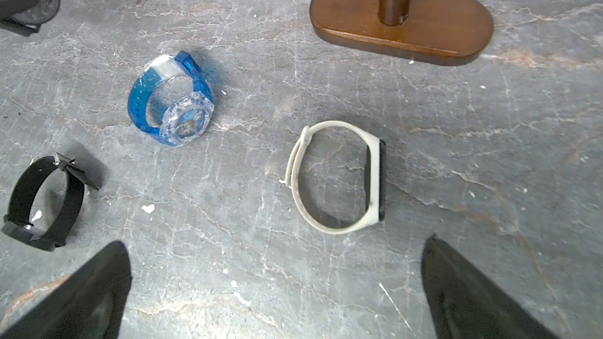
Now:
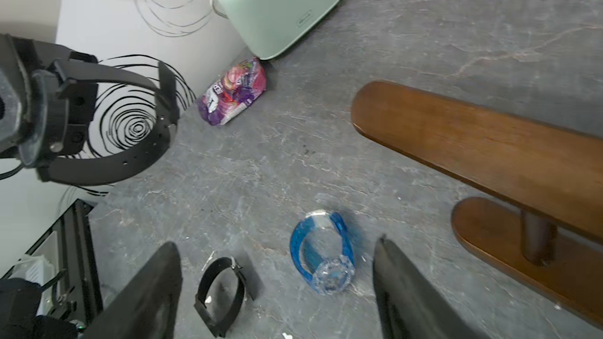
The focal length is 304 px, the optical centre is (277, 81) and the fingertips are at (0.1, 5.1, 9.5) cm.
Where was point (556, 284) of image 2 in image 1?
[411, 37]
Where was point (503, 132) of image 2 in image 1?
out of view
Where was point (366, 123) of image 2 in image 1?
out of view
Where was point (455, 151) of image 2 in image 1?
out of view
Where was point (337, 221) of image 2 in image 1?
[185, 60]
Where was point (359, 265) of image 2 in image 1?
[219, 100]
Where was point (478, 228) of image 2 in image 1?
[337, 11]
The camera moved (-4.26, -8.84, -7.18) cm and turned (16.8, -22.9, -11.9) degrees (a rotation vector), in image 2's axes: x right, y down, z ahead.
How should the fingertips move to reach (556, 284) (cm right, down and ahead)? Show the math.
Match in image 1: (411, 37)
Lens distortion: small, but non-square pixels can throw off triangulation
Estimated depth ~ 23.1 cm
Right of the camera ~ 21.3 cm
Down from the camera ~ 14.4 cm
Offset = (right, down, depth) - fingertips = (21.3, 14.4, 23.1) - (0.1, 5.1, 9.5) = (21.2, 9.3, 13.6) cm
Between the fingers? no
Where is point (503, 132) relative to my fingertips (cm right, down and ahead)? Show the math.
Match in image 1: out of view, so can't triangulate
Estimated depth ~ 17.8 cm
Right of the camera ~ 13.3 cm
Down from the camera ~ 2.8 cm
Offset = (right, down, depth) - fingertips = (13.3, 2.8, 17.8) - (0.1, 5.1, 9.5) = (13.2, -2.3, 8.3) cm
Between the fingers? no
